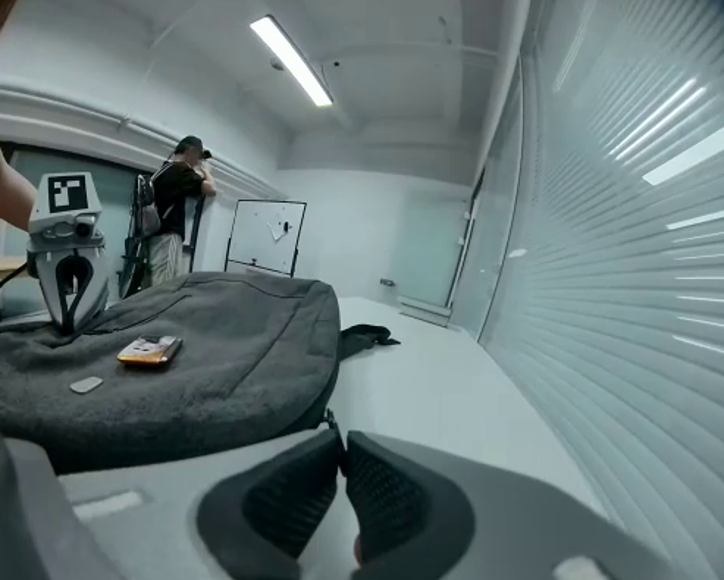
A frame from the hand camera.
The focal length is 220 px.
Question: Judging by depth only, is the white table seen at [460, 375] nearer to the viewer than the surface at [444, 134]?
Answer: yes

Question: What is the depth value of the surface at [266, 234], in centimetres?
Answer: approx. 287.6 centimetres

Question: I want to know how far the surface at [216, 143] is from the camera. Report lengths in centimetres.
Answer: approx. 249.4 centimetres

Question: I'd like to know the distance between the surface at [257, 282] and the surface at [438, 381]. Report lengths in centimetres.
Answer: approx. 34.5 centimetres

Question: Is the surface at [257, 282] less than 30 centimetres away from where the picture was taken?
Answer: no

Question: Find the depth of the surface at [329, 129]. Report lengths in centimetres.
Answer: approx. 342.8 centimetres

